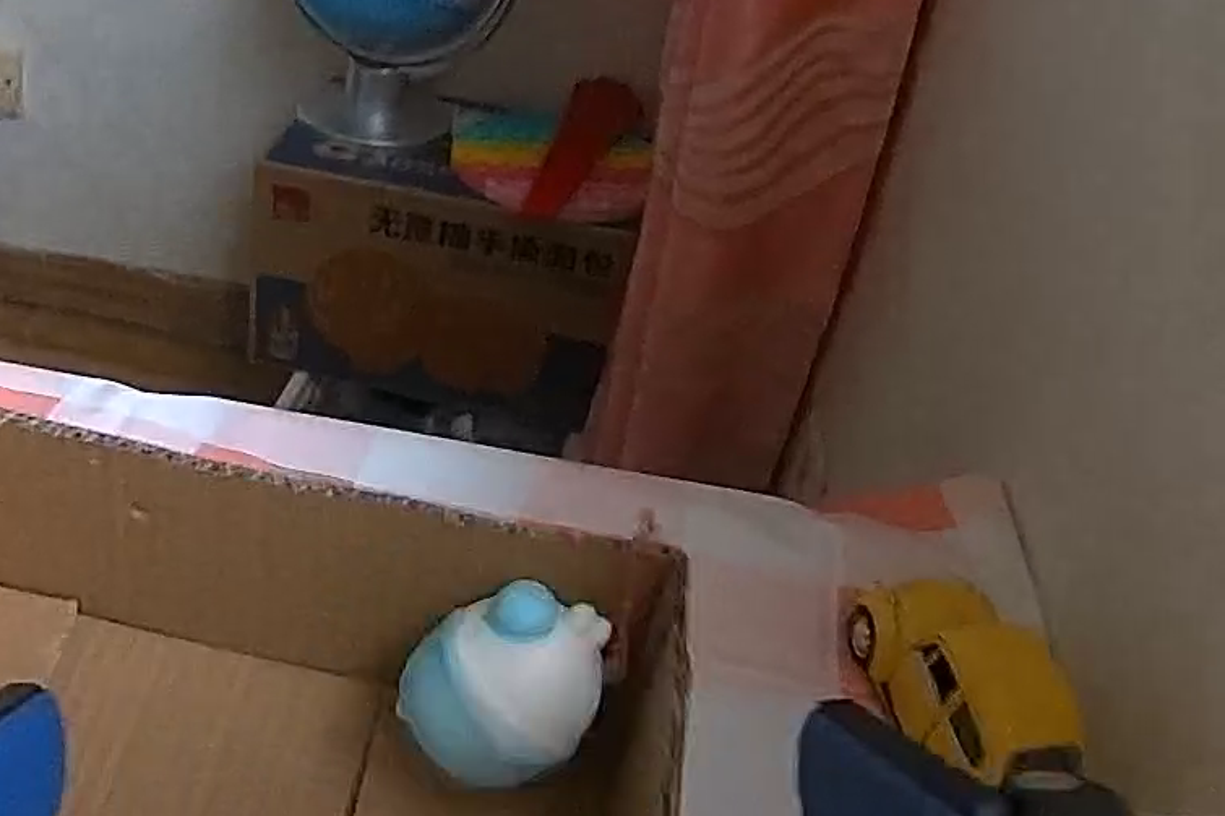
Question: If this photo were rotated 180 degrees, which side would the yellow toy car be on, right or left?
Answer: Left.

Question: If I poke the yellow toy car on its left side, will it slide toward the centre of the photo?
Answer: No.

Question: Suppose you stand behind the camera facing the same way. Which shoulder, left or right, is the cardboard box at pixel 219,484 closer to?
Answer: Left.

